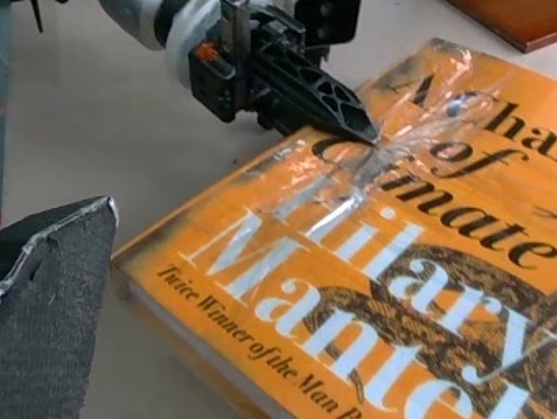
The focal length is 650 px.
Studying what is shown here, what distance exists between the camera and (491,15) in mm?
463

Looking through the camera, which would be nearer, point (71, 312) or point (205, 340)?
point (71, 312)

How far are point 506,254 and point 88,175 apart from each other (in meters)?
0.225

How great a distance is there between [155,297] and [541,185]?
0.150 meters

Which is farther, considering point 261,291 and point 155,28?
point 155,28

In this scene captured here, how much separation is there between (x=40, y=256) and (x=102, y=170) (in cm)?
28.6

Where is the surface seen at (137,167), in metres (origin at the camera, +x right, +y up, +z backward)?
(-0.077, 0.023, -0.353)

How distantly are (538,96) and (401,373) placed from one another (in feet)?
0.531

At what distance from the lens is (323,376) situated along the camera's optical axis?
0.631ft

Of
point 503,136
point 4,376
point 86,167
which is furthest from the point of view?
point 86,167

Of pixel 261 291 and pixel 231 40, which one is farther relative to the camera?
pixel 231 40

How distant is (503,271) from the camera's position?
219 millimetres

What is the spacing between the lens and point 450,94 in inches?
11.51

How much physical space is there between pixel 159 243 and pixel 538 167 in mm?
150

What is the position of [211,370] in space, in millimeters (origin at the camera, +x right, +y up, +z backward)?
(-20, -49, -205)

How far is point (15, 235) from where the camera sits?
8.0cm

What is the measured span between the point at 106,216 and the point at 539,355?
14.9 centimetres

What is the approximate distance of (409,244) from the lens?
228 mm

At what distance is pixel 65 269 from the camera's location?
0.083 meters

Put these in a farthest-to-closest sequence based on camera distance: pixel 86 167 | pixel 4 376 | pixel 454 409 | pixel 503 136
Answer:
pixel 86 167, pixel 503 136, pixel 454 409, pixel 4 376

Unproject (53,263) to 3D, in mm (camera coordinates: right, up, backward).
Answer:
(-27, -6, -79)

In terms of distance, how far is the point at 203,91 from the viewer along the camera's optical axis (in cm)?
30.7

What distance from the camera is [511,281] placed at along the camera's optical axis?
0.216 meters
